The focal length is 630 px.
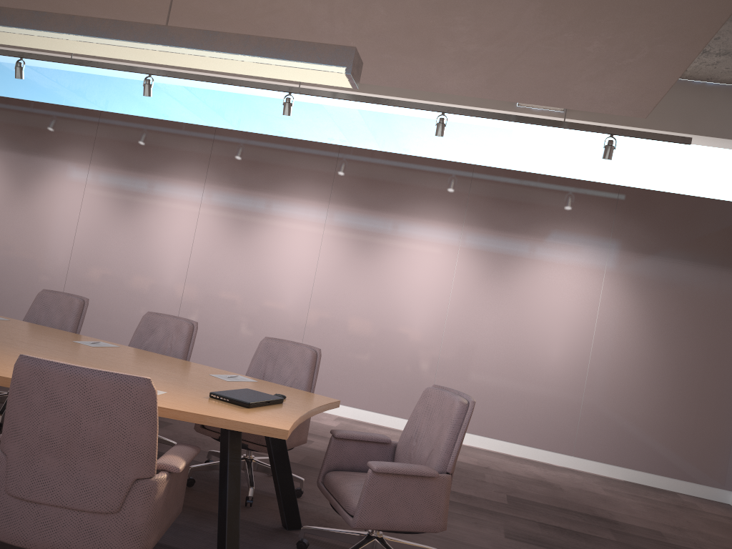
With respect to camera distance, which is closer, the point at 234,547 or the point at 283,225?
the point at 234,547

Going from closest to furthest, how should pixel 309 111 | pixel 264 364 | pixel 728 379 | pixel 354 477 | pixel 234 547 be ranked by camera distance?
pixel 234 547
pixel 354 477
pixel 264 364
pixel 728 379
pixel 309 111

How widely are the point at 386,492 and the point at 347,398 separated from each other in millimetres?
4276

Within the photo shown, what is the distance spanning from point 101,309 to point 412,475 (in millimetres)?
5930

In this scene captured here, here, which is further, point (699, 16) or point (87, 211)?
point (87, 211)

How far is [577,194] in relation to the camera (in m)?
6.83

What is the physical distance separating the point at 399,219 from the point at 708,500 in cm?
428

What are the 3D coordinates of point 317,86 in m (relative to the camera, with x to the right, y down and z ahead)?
(-0.57, -2.20, 7.45)

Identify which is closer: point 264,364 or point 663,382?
point 264,364

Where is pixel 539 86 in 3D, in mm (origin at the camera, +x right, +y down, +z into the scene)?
(1263, -1367, 4619)

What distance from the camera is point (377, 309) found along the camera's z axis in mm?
7121

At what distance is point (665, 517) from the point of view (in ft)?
17.5

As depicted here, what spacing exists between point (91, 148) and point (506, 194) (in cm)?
509

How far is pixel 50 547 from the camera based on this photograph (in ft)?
6.82

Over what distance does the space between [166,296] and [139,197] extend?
1.26m

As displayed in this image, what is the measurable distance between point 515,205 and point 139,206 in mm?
4466

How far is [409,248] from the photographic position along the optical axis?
7.11 meters

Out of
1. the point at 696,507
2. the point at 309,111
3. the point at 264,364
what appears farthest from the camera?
the point at 309,111

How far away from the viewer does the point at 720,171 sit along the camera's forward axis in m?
6.91

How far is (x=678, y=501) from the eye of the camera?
6057 millimetres

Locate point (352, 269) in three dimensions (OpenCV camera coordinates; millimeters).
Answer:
(-158, -53, 7205)

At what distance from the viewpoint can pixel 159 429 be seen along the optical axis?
5101mm

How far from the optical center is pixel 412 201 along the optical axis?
714cm
